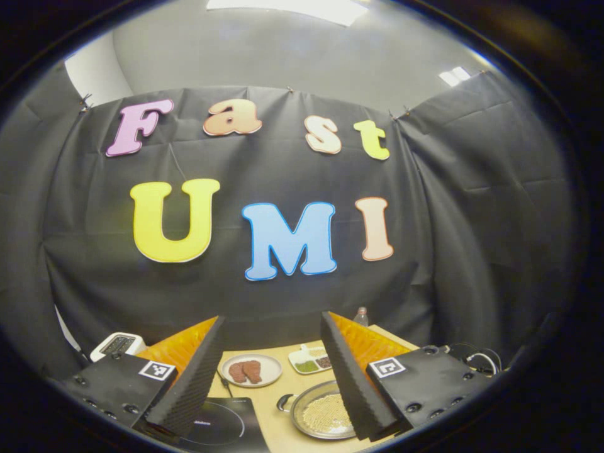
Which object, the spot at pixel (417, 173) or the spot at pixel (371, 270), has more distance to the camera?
spot at pixel (417, 173)
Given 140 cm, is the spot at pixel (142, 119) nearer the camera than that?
Yes.
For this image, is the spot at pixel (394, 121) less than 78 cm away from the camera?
No.
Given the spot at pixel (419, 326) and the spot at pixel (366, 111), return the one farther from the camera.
spot at pixel (366, 111)
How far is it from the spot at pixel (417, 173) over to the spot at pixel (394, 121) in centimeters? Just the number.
54.7
